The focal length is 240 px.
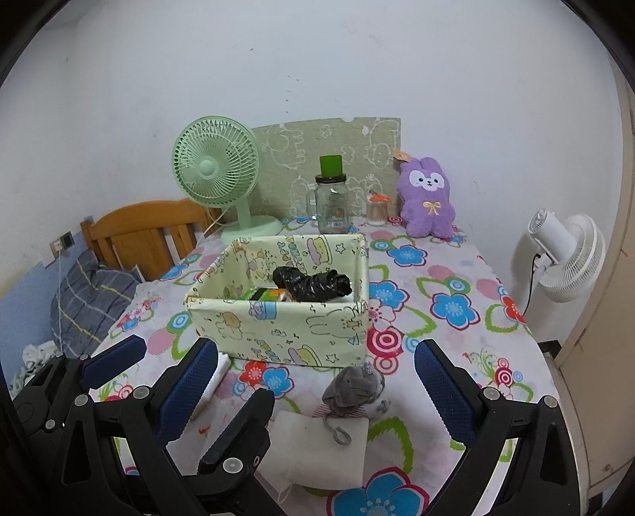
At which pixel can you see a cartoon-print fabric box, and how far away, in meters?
[278, 330], 0.241 meters

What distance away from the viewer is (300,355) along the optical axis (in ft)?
0.85

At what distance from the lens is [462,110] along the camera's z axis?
473mm

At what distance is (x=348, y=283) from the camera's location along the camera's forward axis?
0.954 ft

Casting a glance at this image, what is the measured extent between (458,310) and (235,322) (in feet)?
1.02

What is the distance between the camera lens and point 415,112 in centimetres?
51.2

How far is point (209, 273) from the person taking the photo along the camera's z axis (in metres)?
0.29

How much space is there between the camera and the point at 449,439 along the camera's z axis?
171mm

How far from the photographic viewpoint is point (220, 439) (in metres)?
0.07

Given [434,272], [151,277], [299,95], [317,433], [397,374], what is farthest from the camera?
[151,277]

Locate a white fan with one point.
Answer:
(564, 258)

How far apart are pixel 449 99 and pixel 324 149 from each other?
39.4cm

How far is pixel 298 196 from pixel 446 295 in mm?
506

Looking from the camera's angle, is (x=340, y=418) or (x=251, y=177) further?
(x=251, y=177)

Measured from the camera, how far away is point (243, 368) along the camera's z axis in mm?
279

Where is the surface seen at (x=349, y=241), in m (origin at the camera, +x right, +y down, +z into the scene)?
(0.047, -0.043, 0.342)

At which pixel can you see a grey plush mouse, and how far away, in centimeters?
[351, 391], 19.6 centimeters

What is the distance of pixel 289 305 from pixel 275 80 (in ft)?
2.11

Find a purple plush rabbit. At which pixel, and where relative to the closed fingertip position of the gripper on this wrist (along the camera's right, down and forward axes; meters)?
[427,199], offset (0.261, -0.209, 0.385)

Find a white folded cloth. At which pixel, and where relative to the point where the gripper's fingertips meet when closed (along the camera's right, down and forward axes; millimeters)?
(322, 449), offset (4, 112, 37)

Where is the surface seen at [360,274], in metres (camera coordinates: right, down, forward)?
(0.048, 0.002, 0.258)

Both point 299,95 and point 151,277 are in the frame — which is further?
point 151,277
